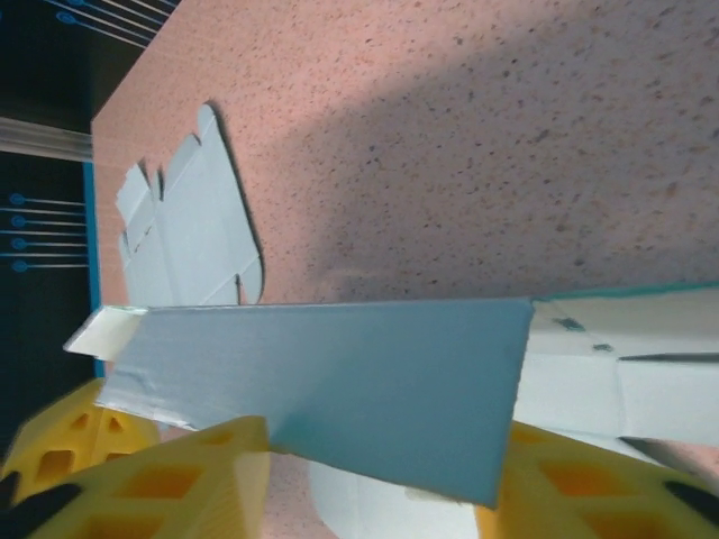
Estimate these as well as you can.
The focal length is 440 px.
Between the surface at <19, 484> and the surface at <430, 32>, what's the distance?
1) 16cm
2) 28cm
2) 28cm
Which one is farther, camera-wise: the surface at <691, 174> or the surface at <28, 226>?
1) the surface at <28, 226>
2) the surface at <691, 174>
1) the surface at <28, 226>
Camera-to-surface at <301, 407> range?
1) 49cm
2) 16cm
3) 28cm
4) 10cm
4) 10cm
Which has the lower depth value, the surface at <28, 227> or the surface at <19, 484>?
1) the surface at <19, 484>
2) the surface at <28, 227>
1) the surface at <19, 484>
How far does the surface at <430, 32> lie from the point of view of this shot?
1) 16cm
2) 25cm
2) 25cm
